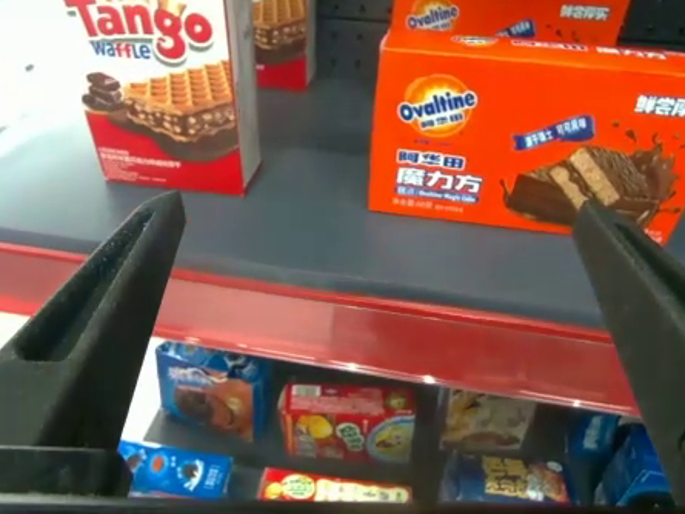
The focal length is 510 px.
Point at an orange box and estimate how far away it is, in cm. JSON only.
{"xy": [528, 126], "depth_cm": 25.8}
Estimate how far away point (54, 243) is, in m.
0.286
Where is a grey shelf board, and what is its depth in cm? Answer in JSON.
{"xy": [299, 236], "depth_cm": 28.0}
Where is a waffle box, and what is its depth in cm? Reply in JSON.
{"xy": [159, 11], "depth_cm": 25.7}
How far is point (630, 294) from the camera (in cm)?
10.0
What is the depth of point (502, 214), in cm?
29.0
